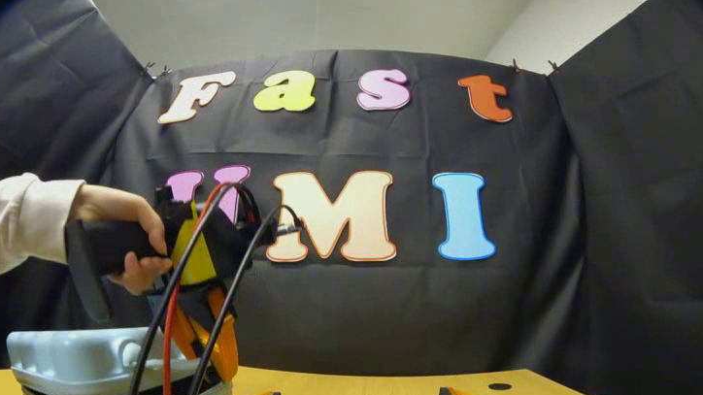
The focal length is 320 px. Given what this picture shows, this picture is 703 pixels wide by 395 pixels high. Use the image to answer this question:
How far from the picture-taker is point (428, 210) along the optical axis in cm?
92.8

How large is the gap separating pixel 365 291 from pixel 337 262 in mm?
122

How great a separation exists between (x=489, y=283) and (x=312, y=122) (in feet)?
2.88

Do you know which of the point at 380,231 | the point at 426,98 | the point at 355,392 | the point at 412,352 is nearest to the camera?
the point at 355,392

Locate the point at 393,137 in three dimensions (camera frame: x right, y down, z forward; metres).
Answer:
(0.145, -0.247, 1.084)

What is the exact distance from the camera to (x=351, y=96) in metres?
1.21

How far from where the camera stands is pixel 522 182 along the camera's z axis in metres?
0.95

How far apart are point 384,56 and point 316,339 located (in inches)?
53.71

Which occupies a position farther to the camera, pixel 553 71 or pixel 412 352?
pixel 553 71

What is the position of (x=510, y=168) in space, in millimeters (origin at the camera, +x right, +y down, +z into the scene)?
(544, -140, 987)

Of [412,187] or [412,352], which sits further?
[412,187]

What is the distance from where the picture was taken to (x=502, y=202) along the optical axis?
0.93 meters

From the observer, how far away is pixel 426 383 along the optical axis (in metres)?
0.59

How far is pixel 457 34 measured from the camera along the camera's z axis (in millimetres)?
2541

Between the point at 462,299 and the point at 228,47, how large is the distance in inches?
116.37

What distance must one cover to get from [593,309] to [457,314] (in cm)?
47.4

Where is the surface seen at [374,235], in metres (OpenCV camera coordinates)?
(0.066, 0.123, 0.888)

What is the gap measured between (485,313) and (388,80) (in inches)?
42.77

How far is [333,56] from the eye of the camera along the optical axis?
136.3cm

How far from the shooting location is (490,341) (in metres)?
0.73

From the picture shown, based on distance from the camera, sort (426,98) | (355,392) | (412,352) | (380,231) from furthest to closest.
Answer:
1. (426,98)
2. (380,231)
3. (412,352)
4. (355,392)

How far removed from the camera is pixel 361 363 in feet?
2.35

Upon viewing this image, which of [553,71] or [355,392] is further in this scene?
[553,71]
